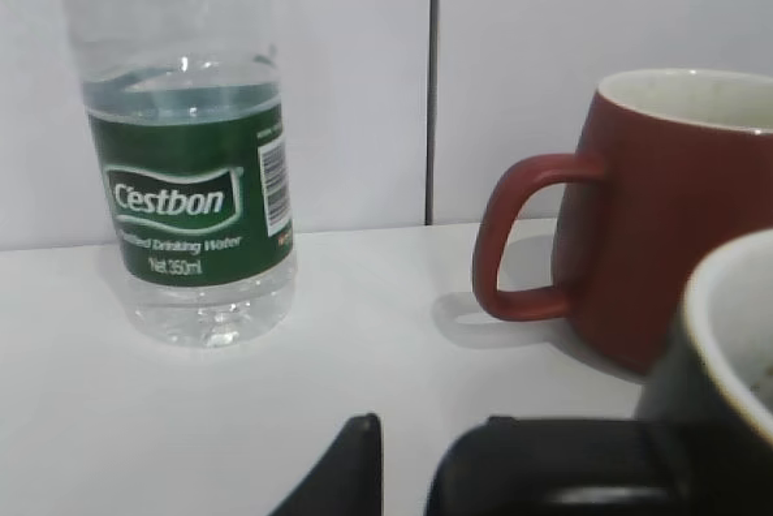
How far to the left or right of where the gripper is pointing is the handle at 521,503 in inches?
Right by 0.4 inches
